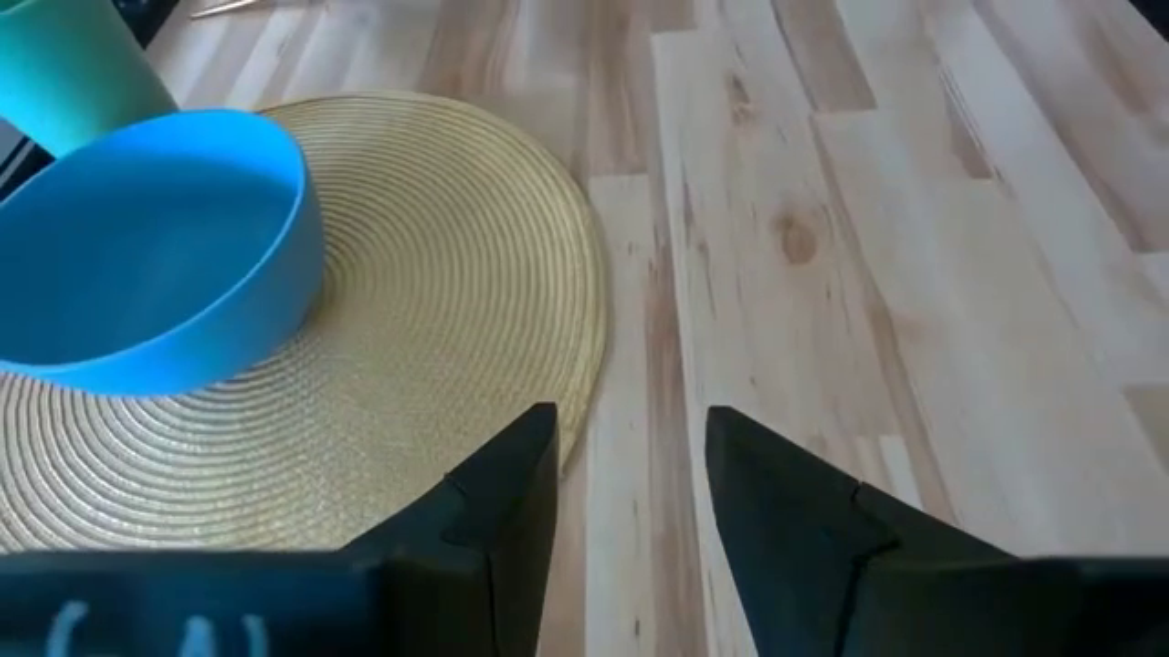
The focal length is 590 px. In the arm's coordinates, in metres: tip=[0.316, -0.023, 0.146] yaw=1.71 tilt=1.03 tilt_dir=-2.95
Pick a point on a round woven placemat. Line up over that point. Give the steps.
Round woven placemat: pixel (278, 458)
Going straight down, the gripper lands at: (651, 619)
Offset right in the image ≈ -0.160 m
Offset up in the image ≈ 0.067 m
Image right, in the arm's axes = (cos(yaw), sin(yaw)) = (cos(1.71), sin(1.71)) = (-0.139, 0.990)
Image up, in the arm's axes = (-sin(yaw), cos(yaw)) = (-0.990, -0.139)
Move = offset right × image right + offset up × image up = -0.160 × (-0.139, 0.990) + 0.067 × (-0.990, -0.139) = (-0.044, -0.168) m
Goal = tip + move = (0.316, -0.023) + (-0.044, -0.168) = (0.272, -0.191) m
Distance to move = √((-0.044)² + (-0.168)²) = 0.174 m
Already lined up (within 0.02 m)? 0.174 ≥ 0.02, so no
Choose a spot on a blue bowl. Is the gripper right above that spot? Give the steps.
Blue bowl: pixel (165, 238)
Going straight down, the gripper lands at: (651, 619)
Offset right in the image ≈ -0.245 m
Offset up in the image ≈ 0.183 m
Image right, in the arm's axes = (cos(yaw), sin(yaw)) = (cos(1.71), sin(1.71)) = (-0.139, 0.990)
Image up, in the arm's axes = (-sin(yaw), cos(yaw)) = (-0.990, -0.139)
Move = offset right × image right + offset up × image up = -0.245 × (-0.139, 0.990) + 0.183 × (-0.990, -0.139) = (-0.147, -0.268) m
Goal = tip + move = (0.316, -0.023) + (-0.147, -0.268) = (0.169, -0.291) m
Distance to move = √((-0.147)² + (-0.268)²) = 0.306 m
Lined up (within 0.02 m)? 0.306 ≥ 0.02, so no
